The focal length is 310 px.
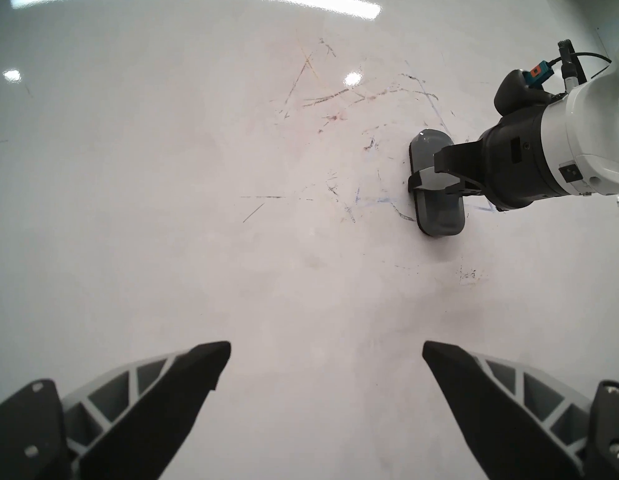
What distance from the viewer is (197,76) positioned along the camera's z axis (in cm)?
28.3

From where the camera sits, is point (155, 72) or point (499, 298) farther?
point (499, 298)

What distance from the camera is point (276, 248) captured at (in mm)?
280

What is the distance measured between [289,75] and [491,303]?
1.175 feet

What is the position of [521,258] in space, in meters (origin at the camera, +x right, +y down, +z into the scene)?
(0.298, 0.022, 0.394)

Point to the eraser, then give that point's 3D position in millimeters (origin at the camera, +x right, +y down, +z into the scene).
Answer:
(435,187), at (134, -57, 318)

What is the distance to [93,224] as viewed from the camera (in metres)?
0.23

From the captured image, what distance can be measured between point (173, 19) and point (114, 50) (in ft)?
0.22

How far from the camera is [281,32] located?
0.32m

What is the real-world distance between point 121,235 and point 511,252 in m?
0.45

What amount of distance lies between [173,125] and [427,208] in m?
0.27

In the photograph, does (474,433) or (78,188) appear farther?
(78,188)

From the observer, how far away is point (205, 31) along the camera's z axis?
294 millimetres

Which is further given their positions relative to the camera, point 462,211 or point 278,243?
point 462,211

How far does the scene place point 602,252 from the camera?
48.8 centimetres

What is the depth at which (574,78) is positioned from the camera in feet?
0.65

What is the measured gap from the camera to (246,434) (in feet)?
0.78

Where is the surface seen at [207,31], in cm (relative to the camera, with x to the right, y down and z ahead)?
(-10.4, -21.1, 29.4)
